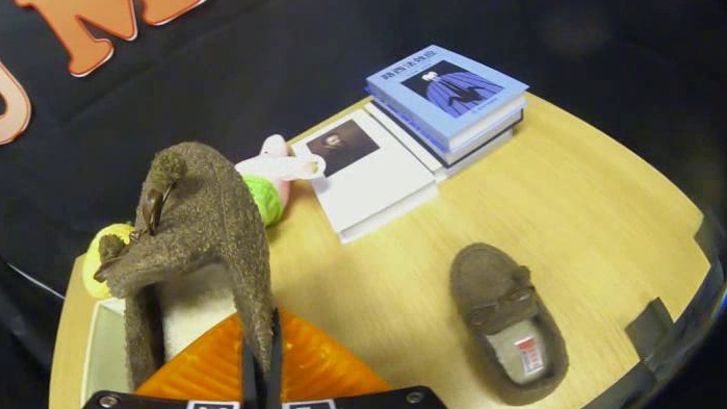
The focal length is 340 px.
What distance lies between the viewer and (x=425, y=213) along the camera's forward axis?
487mm

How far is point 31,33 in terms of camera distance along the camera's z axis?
363 mm

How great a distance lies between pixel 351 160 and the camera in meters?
0.553

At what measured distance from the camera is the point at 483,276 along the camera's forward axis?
13.15 inches

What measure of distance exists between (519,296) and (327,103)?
2.119 feet

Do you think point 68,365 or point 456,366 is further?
point 68,365

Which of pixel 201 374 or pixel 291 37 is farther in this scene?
pixel 291 37

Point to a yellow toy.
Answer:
(93, 254)

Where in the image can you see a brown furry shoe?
(197, 238)

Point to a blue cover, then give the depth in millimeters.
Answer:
(449, 102), 471 millimeters

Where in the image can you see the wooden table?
(586, 219)

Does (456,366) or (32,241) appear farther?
(32,241)

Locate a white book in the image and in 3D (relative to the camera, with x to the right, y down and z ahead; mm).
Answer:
(369, 174), at (10, -52, 518)

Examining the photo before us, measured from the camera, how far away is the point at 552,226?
0.402m

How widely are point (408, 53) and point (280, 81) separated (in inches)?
12.95

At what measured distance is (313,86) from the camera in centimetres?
72.8

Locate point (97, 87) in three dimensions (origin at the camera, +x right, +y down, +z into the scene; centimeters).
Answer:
(-55.4, -28.3, 52.1)

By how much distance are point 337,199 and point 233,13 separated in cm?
48.2

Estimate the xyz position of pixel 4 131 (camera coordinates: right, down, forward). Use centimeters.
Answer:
(-84.4, -18.1, 45.6)

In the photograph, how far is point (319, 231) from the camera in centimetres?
51.9

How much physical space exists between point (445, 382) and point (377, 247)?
232 mm

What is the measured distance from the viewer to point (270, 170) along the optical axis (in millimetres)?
489
